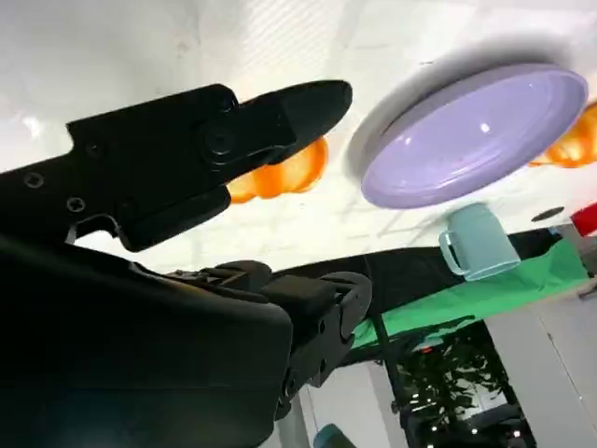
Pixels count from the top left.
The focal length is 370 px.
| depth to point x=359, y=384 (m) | 2.299 |
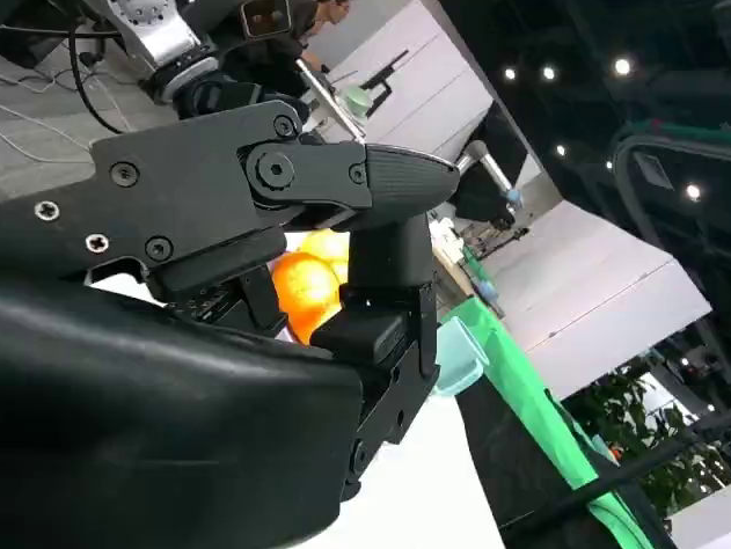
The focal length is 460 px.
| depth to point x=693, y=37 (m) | 2.925 |
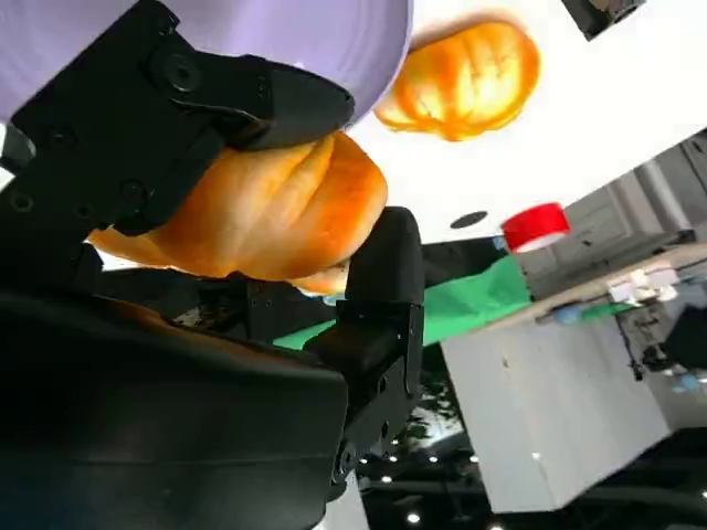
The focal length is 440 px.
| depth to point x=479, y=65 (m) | 0.244 |
